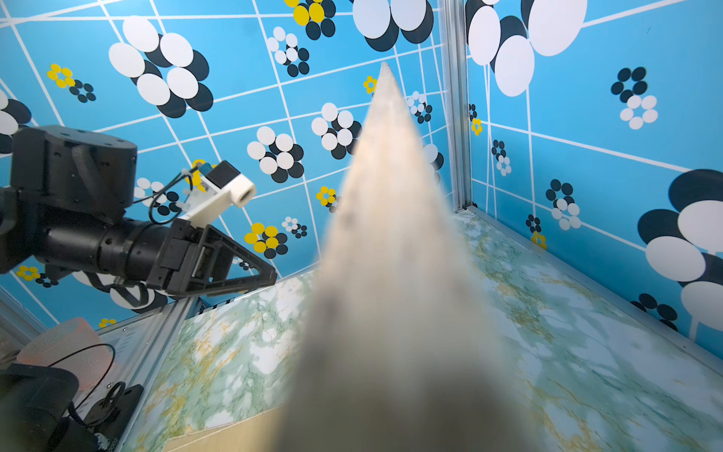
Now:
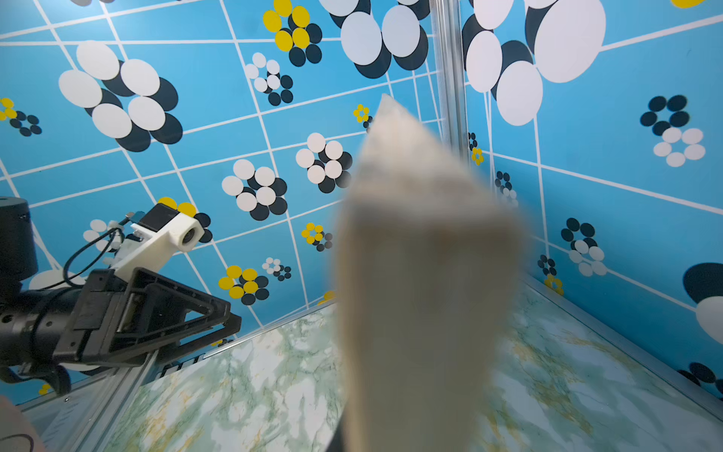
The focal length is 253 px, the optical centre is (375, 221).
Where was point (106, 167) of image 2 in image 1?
[148, 131]
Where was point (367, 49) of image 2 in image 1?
[376, 23]
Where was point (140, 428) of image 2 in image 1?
[190, 347]
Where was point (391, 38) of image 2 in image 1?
[399, 12]
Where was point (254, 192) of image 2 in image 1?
[275, 157]
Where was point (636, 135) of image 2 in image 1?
[607, 103]
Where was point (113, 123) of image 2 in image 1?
[155, 91]
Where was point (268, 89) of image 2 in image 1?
[287, 61]
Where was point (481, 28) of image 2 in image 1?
[483, 3]
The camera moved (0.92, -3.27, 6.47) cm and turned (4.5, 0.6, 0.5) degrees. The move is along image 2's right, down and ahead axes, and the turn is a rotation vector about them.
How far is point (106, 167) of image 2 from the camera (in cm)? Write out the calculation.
In image 1: (148, 131)
Lens distortion: small
With the camera's turn undone = (148, 131) rotated by (-4.5, -0.6, -0.5) degrees = (148, 154)
Disparity in x = 148 − 106 = 42 px
Pixels from centre = 148 − 375 = -227 px
Depth = (focal length × move right − pixels from centre × move ahead) ÷ disparity = (253 × 0.92 − (-227) × 6.47) ÷ 42 = (232.76 − (-1468.69)) ÷ 42 = 1701.45 ÷ 42 = 40.5 cm
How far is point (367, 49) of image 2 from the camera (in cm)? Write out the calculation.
In image 1: (376, 23)
Lens distortion: small, but non-square pixels can throw off triangulation
Estimated depth ≈ 45.5 cm
